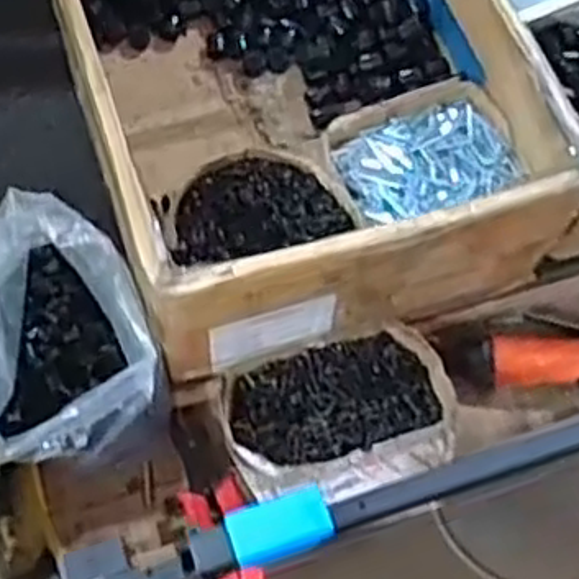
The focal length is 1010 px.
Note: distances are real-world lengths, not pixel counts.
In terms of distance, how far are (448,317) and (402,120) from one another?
0.591 feet

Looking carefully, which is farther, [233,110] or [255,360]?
[233,110]

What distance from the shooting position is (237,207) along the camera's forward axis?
83.9cm

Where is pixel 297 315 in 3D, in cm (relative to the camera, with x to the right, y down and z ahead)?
(0.5, 1.9, 78.7)

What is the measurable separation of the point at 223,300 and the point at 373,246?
0.366 feet

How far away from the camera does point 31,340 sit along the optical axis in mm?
760

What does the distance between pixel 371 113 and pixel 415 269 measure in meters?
0.188

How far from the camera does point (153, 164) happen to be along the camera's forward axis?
0.884 metres

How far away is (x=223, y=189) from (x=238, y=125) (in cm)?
13.1

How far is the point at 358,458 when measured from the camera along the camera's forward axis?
0.756m

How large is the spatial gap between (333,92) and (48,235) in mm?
354

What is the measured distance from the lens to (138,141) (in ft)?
2.977

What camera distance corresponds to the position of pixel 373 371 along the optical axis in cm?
83.7

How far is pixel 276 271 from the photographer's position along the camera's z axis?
28.05 inches

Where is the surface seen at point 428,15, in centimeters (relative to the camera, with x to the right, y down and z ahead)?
(13.1, -26.0, 95.2)

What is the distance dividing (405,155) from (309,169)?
0.093m

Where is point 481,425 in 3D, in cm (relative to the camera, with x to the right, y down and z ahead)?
(16.2, 11.4, 88.9)

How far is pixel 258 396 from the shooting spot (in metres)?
0.812

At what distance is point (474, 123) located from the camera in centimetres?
87.6
